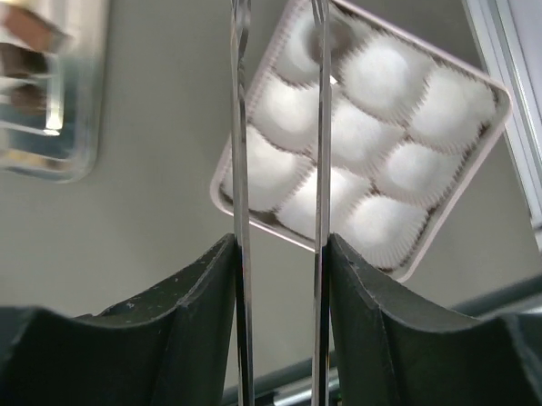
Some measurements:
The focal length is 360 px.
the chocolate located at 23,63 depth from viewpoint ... 0.300 m
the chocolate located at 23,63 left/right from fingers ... left 0.224 m
